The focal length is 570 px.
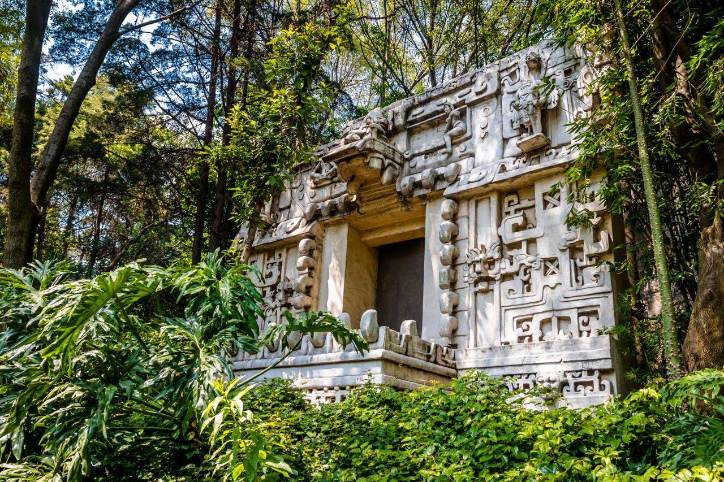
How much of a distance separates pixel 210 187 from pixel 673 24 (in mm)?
10445

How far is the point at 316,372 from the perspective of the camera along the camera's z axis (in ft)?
19.9

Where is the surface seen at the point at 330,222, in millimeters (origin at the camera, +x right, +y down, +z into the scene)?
(-522, -296, 9289)

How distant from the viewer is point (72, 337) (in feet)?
10.7

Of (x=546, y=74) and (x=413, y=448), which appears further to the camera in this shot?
(x=546, y=74)

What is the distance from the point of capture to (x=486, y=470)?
3203 millimetres

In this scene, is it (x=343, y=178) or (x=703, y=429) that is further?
(x=343, y=178)

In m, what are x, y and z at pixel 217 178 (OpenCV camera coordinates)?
(-2.86, -1.23, 11.27)

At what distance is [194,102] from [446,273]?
25.5ft

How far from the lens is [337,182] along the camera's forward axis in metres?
9.39

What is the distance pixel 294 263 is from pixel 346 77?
26.9 ft

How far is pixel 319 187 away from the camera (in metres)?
9.61

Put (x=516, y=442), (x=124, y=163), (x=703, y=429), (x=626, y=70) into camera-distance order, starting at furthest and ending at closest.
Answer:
1. (x=124, y=163)
2. (x=626, y=70)
3. (x=516, y=442)
4. (x=703, y=429)

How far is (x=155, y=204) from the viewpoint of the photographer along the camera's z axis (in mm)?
12453

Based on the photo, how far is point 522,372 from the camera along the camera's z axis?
6.11 meters

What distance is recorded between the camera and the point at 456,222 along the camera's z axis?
7730mm

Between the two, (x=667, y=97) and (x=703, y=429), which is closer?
(x=703, y=429)

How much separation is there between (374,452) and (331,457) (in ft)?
1.10

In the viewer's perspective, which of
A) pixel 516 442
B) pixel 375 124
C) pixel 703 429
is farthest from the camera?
pixel 375 124

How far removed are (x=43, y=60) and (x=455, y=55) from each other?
30.0 feet

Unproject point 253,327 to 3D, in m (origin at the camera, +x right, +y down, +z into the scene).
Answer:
(-0.76, 0.61, 4.00)

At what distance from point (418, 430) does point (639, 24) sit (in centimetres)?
452

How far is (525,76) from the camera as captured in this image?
24.7ft
